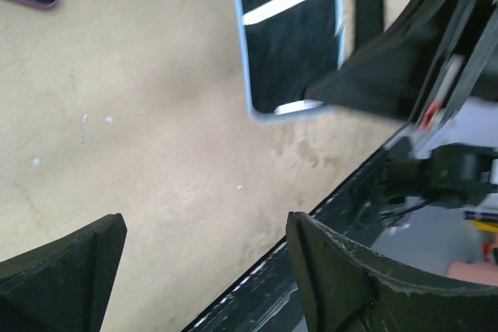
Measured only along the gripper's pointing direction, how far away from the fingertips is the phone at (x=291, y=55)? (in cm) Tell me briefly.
Along the tool axis, the phone at (x=291, y=55) sits beyond the tool tip by 13.5 cm.
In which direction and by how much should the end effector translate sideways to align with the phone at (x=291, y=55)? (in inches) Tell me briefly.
Taken left-right from the claw, the phone at (x=291, y=55) is located 2.4 in right.
